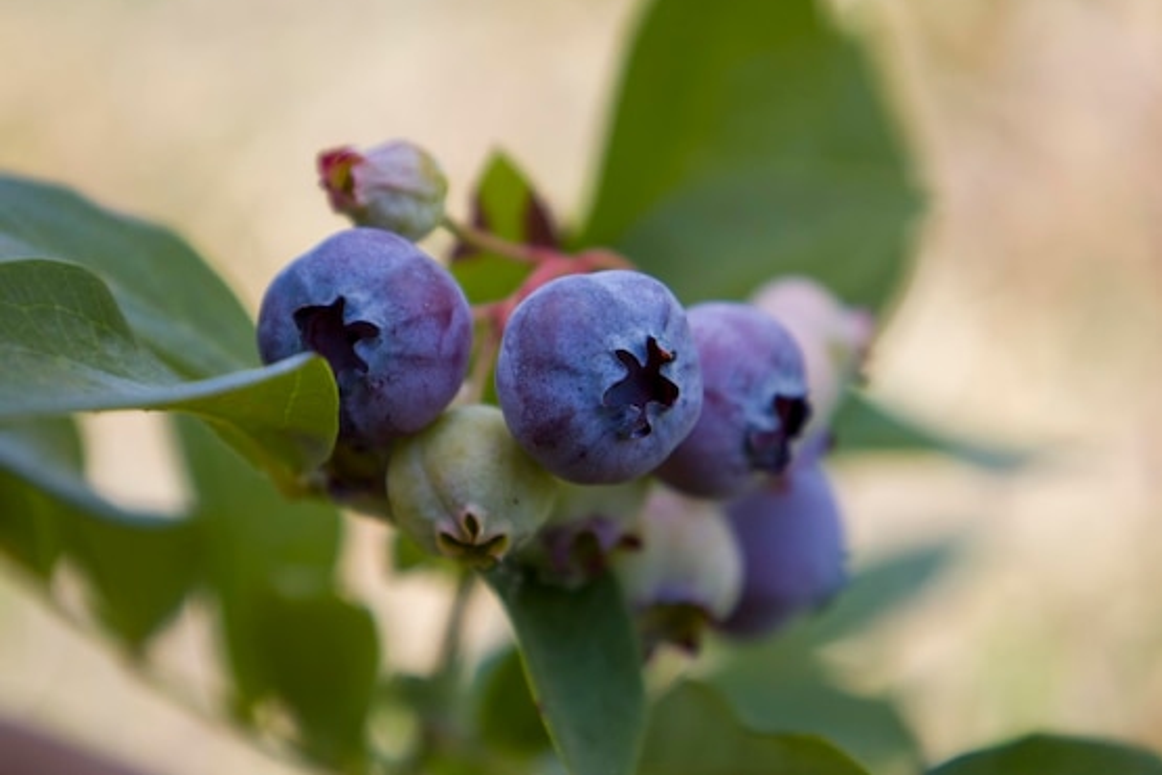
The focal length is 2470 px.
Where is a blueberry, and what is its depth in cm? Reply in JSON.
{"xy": [373, 329], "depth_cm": 16.2}
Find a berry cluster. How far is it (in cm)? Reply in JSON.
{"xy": [572, 411], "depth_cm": 16.0}
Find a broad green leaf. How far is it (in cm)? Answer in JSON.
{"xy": [254, 551], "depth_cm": 22.6}
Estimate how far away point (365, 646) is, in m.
0.21
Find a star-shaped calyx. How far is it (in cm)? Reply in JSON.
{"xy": [641, 386], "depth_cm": 16.2}
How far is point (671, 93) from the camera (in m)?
0.23
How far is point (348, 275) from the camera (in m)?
0.16
